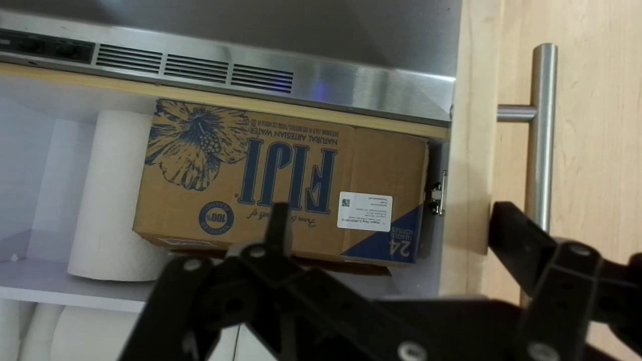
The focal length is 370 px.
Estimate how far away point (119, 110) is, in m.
0.611
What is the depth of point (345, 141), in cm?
52.8
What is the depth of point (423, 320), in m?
0.089
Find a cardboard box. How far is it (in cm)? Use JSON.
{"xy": [237, 159], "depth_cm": 51.2}
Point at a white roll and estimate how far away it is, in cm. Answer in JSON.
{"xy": [114, 256], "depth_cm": 58.6}
